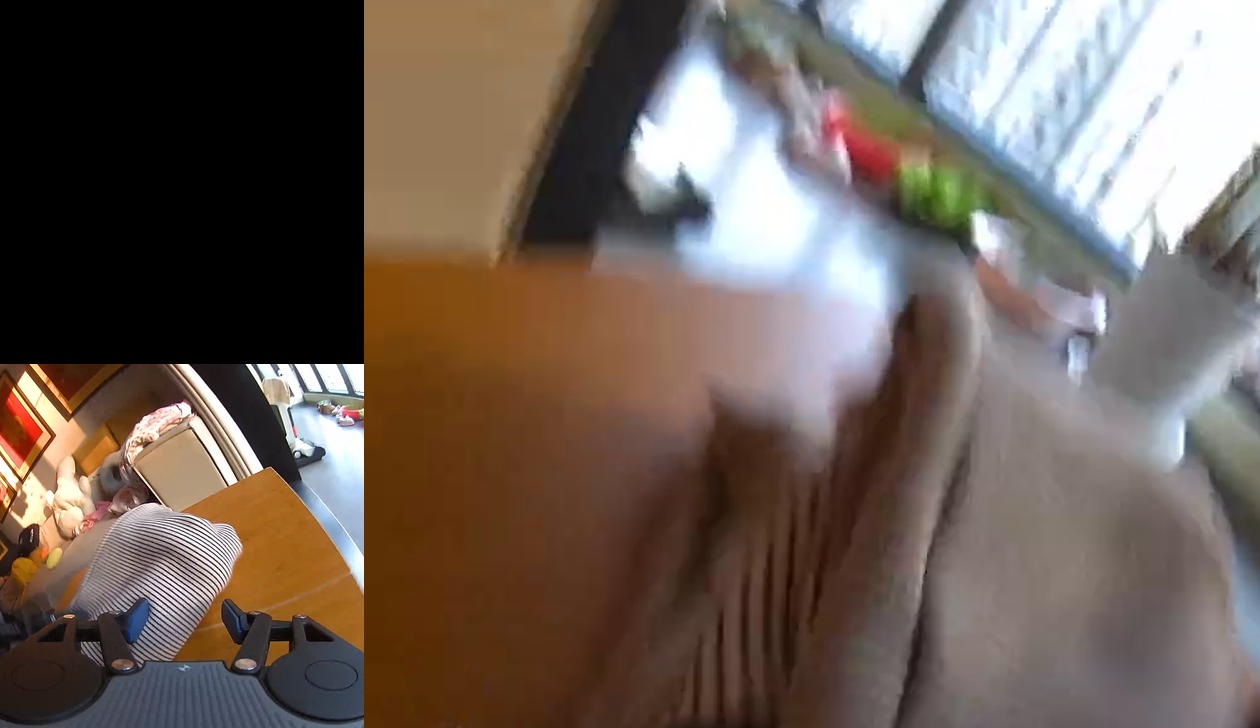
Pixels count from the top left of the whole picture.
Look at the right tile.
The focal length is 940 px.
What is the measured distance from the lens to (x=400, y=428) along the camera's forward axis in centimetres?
24.2

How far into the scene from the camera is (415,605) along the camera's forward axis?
0.648 ft

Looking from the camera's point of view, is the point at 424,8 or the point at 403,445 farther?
the point at 424,8

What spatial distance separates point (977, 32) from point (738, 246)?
1.452m

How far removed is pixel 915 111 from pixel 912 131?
0.093 metres

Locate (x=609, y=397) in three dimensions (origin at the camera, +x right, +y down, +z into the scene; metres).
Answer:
(-0.065, 0.010, 0.299)

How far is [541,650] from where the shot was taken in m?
0.205

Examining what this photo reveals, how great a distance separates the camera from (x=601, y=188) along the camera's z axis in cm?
134.3

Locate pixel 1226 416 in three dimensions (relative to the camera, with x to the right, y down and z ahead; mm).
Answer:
(948, 92, 2005)

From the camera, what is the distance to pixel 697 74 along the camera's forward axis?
9.434ft

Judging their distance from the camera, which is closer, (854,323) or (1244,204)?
(854,323)

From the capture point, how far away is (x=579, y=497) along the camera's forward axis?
25.4 centimetres

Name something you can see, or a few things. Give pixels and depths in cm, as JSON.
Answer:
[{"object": "potted plant", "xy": [1187, 344], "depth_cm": 177.3}]

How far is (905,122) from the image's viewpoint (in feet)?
9.348

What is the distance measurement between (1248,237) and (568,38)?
153.4 cm

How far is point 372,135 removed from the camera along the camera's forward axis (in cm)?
55.2

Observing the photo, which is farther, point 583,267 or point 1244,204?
point 1244,204

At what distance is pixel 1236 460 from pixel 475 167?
1851mm
